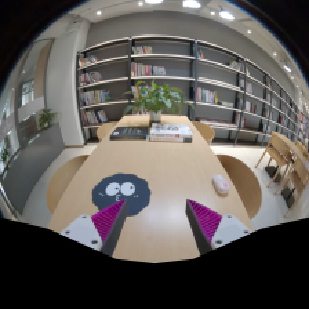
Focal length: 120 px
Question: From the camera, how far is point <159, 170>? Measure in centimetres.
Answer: Approximately 51.5 centimetres.

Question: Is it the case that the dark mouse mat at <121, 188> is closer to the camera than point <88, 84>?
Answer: Yes.

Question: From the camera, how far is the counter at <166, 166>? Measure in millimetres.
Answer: Approximately 539 millimetres.

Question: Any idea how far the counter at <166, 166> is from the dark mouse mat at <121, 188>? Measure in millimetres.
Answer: Approximately 220 millimetres.

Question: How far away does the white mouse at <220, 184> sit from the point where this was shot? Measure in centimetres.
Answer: Approximately 39.0 centimetres.

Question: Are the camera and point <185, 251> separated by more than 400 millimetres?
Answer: No.

